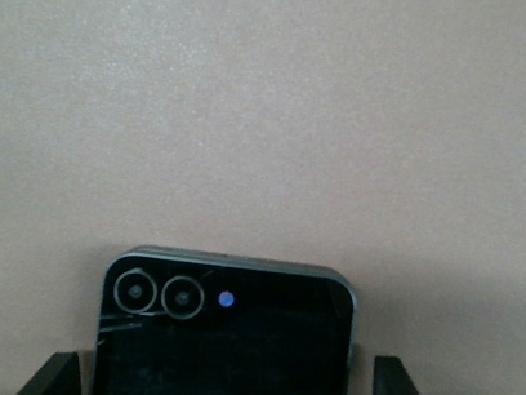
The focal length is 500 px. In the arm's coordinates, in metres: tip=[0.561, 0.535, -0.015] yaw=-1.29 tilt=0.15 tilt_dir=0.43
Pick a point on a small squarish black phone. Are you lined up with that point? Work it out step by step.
Small squarish black phone: at (237, 320)
Where the gripper would land: (232, 368)
Error right in the picture ≈ 0.004 m
Error up in the picture ≈ 0.022 m
Picture right, in the arm's axes = (cos(yaw), sin(yaw)) = (cos(-1.29), sin(-1.29)) = (0.277, -0.961)
Picture up, in the arm's axes = (-sin(yaw), cos(yaw)) = (0.961, 0.277)
Move = error right × picture right + error up × picture up = 0.004 × (0.277, -0.961) + 0.022 × (0.961, 0.277) = (0.022, 0.002) m
Goal = tip + move = (0.561, 0.535) + (0.022, 0.002) = (0.583, 0.537) m
Length of the move = √(0.022² + 0.002²) = 0.022 m
Lined up (within 0.02 m)? 0.022 ≥ 0.02, so no
